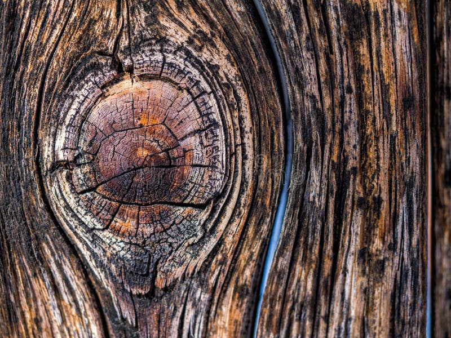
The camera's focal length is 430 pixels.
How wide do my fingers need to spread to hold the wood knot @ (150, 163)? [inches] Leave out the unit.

2.5

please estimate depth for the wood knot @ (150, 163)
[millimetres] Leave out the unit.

125

